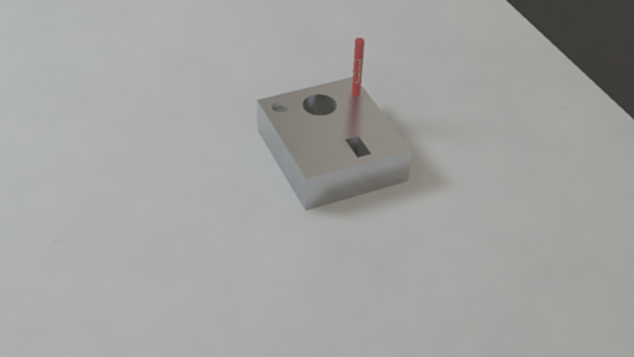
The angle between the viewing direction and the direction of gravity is 47 deg.
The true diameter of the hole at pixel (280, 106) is 1.2 centimeters.
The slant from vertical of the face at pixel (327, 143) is 90 deg.
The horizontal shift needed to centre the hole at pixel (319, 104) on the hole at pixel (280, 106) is 2.8 centimeters.
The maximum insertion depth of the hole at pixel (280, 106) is 0.4 centimeters.
